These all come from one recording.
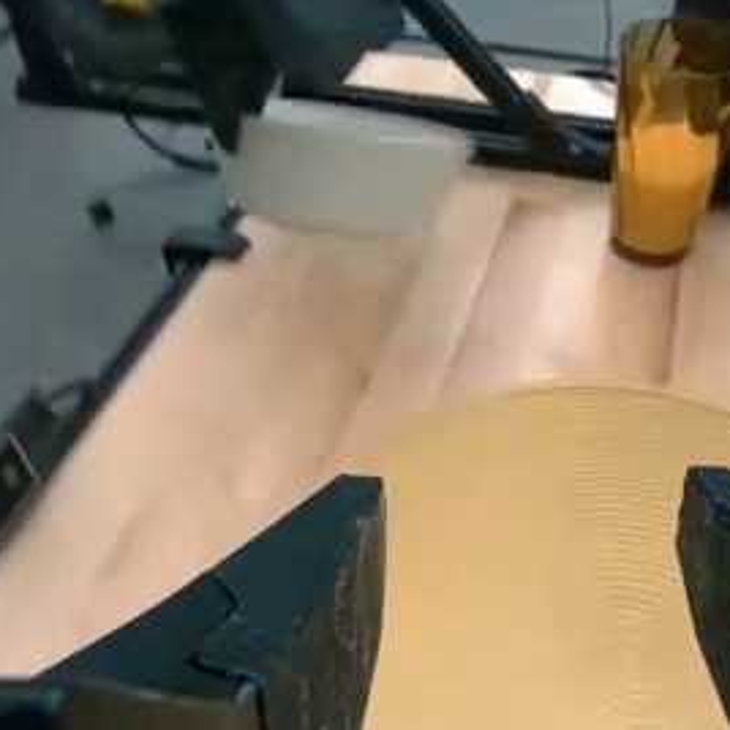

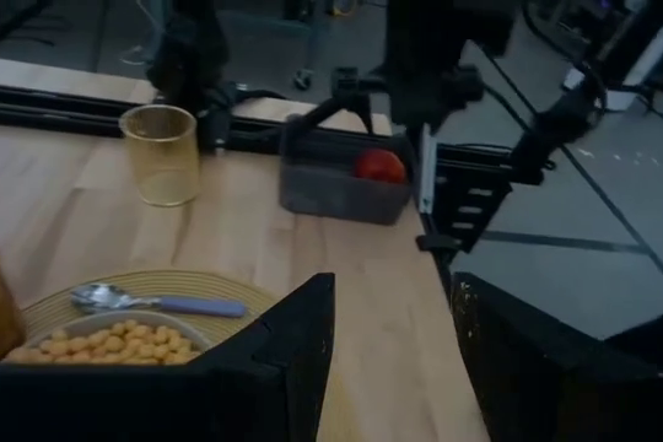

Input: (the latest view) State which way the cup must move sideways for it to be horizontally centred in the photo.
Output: right
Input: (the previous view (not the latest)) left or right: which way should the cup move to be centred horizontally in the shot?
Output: left
